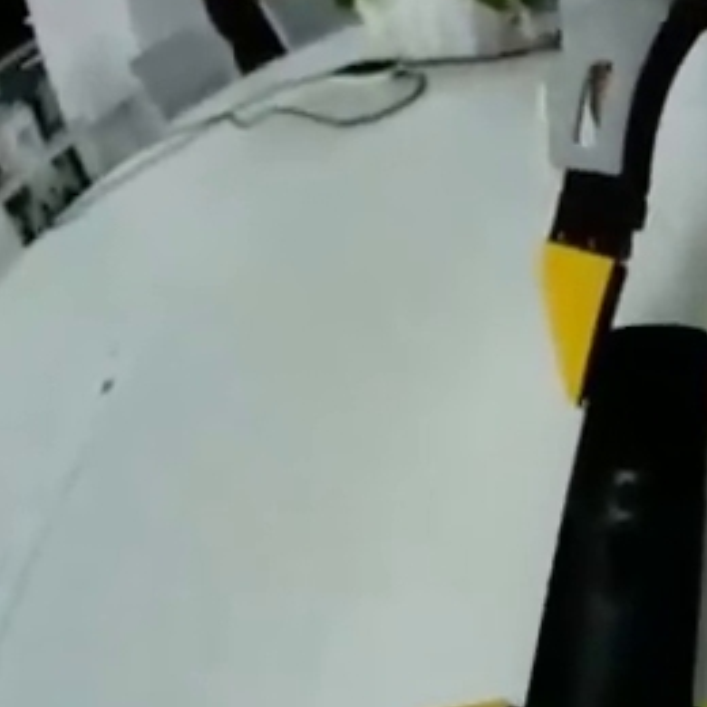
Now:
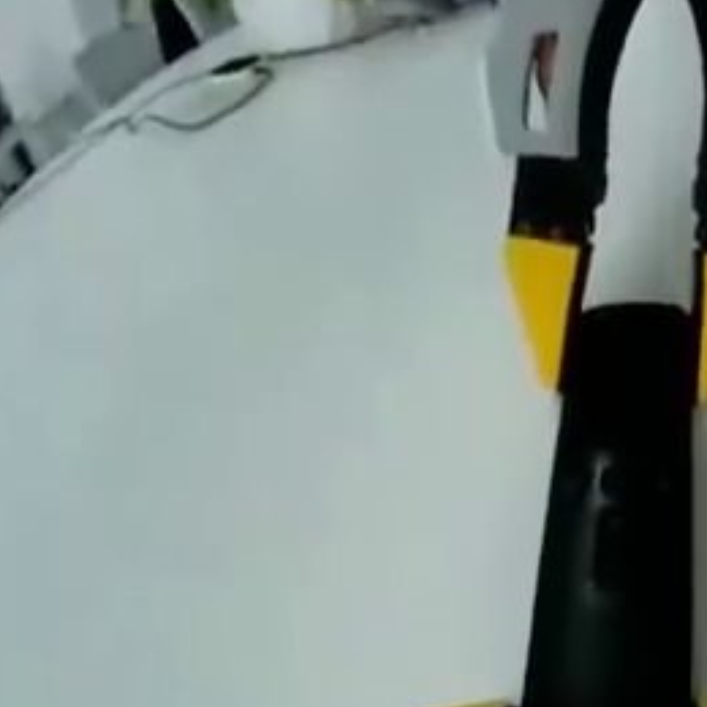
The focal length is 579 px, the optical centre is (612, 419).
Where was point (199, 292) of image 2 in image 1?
[470, 310]
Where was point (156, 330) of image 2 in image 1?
[416, 351]
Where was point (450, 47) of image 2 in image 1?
hidden
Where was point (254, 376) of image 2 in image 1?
hidden
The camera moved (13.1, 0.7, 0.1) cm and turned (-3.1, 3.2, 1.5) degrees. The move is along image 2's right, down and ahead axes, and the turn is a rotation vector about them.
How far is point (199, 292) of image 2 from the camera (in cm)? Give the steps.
Match in image 1: (470, 310)
Lens distortion: too large to triangulate
Depth ≈ 22.9 cm
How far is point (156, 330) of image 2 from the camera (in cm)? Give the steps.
Match in image 1: (416, 351)
Lens distortion: too large to triangulate
Depth ≈ 21.4 cm
